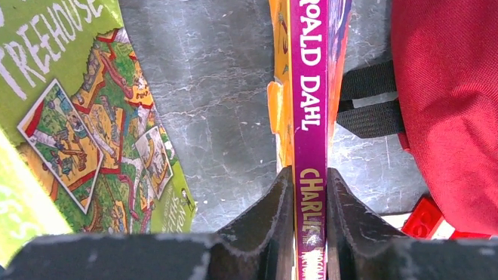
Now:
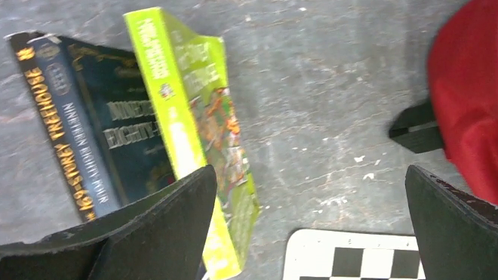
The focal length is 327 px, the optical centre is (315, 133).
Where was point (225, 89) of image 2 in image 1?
[119, 32]
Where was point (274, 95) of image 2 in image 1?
[208, 43]
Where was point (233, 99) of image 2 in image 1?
[137, 48]
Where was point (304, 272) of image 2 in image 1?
hidden
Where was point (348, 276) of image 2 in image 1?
hidden
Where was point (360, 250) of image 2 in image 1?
hidden
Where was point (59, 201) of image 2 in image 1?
out of view
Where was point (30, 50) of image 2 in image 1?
out of view
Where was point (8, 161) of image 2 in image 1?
out of view
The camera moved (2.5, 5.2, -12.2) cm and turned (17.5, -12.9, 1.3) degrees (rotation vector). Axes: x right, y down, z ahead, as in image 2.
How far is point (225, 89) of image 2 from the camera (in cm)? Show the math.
In image 1: (119, 32)
Lens distortion: small
Without the rotation = (119, 32) rotated by (-17.5, 12.9, -1.3) degrees = (214, 143)
Shift in y = 143 − 89 = 54 px
Pixels from centre = 143 − 133 = 10 px
Depth = (focal length × move down − pixels from centre × move ahead) / shift = (327 × 5.2 − 10 × (-12.2)) / 54 = (1700.4 − (-122)) / 54 = 1822.4 / 54 = 33.7 cm
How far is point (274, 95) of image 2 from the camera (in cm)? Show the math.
In image 1: (208, 43)
Lens distortion: small
Without the rotation = (208, 43) rotated by (-17.5, 12.9, -1.3) degrees = (287, 149)
Shift in y = 149 − 95 = 54 px
Pixels from centre = 149 − 133 = 16 px
Depth = (focal length × move down − pixels from centre × move ahead) / shift = (327 × 5.2 − 16 × (-12.2)) / 54 = (1700.4 − (-195.2)) / 54 = 1895.6 / 54 = 35.1 cm
